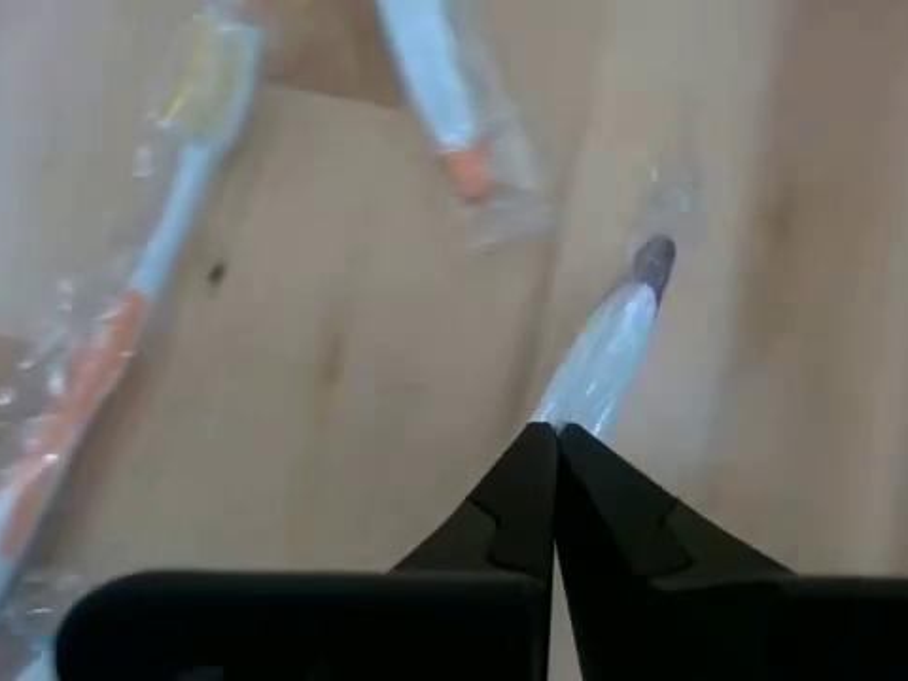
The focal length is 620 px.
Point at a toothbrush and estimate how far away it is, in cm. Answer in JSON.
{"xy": [422, 36], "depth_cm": 14.7}
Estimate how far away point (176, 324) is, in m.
0.142
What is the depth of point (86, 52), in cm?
15.0
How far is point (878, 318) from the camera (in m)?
0.146
